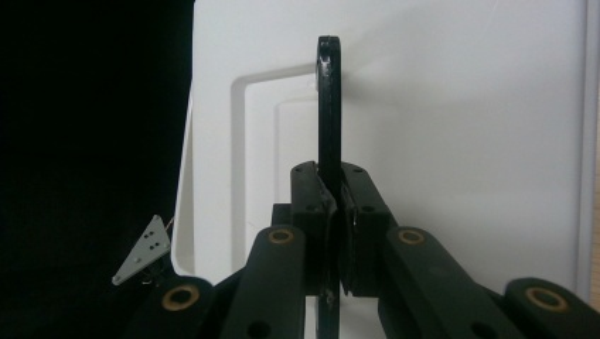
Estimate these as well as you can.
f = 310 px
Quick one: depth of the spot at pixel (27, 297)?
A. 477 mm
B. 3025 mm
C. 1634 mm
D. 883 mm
D
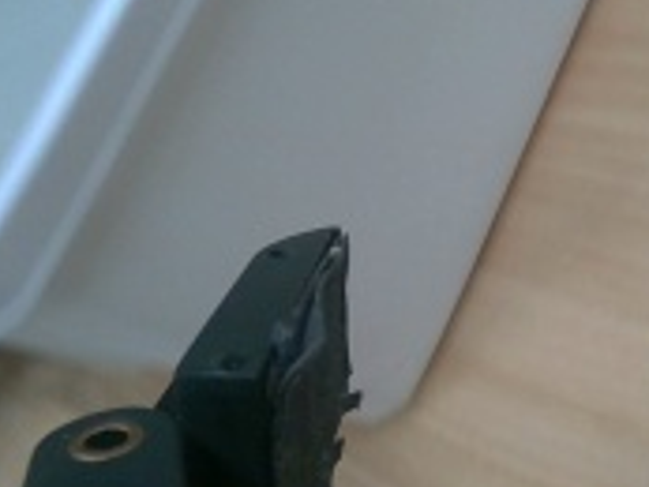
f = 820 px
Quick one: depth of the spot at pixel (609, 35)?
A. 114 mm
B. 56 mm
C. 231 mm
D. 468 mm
C
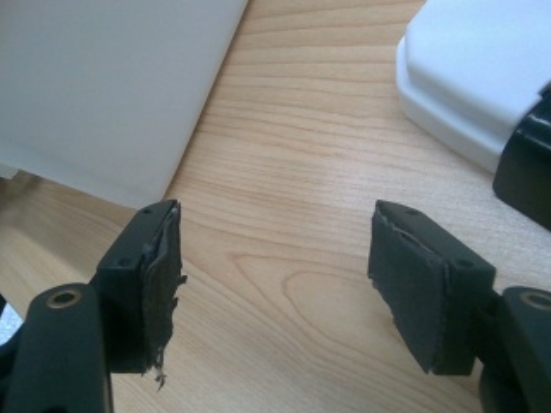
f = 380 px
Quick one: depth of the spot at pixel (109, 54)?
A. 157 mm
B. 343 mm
A
